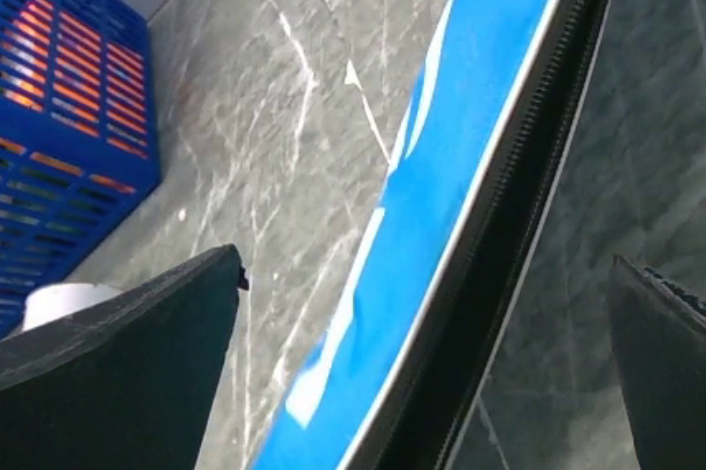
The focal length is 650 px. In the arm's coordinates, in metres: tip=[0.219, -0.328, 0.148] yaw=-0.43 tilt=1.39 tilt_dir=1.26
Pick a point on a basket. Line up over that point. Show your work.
Basket: at (38, 83)
Where the gripper would land: (620, 368)
Offset right in the picture ≈ -0.366 m
Offset up in the picture ≈ 0.216 m
Picture right, in the arm's axes = (cos(yaw), sin(yaw)) = (cos(-0.43), sin(-0.43)) = (0.909, -0.417)
Picture up, in the arm's axes = (-sin(yaw), cos(yaw)) = (0.417, 0.909)
Move = offset right · picture right + offset up · picture up = -0.366 · (0.909, -0.417) + 0.216 · (0.417, 0.909) = (-0.243, 0.349) m
Goal = tip + move = (0.219, -0.328) + (-0.243, 0.349) = (-0.024, 0.021) m
Length of the move = √((-0.243)² + 0.349²) = 0.425 m
Lined up to begin with (within 0.02 m)? 0.425 ≥ 0.02, so no
